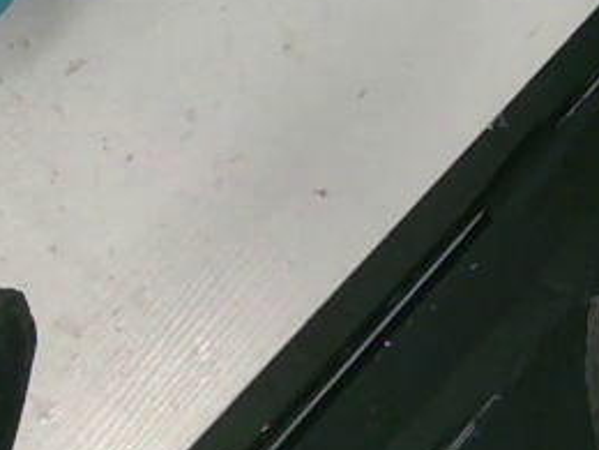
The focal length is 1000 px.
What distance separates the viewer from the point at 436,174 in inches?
19.10

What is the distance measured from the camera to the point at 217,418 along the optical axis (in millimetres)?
466

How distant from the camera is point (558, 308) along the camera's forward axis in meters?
0.51

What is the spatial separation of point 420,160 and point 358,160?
0.104 feet

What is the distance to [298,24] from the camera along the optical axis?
0.46 metres

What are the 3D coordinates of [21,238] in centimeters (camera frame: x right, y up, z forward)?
(-11.9, -0.6, 43.5)

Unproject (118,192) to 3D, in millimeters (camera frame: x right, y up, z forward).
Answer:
(-79, 15, 445)

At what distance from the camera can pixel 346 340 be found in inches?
18.92

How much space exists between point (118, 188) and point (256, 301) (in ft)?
0.27

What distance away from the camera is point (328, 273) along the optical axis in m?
0.47

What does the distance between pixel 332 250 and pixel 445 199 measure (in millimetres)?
64

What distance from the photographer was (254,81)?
0.46 m

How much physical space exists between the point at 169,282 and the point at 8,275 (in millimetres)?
69

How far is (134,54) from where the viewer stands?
44.3 centimetres

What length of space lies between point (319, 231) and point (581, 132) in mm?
150

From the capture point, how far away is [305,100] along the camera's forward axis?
466 millimetres

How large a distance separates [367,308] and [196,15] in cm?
15.9

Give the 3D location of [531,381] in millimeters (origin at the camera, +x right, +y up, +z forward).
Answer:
(118, -79, 502)
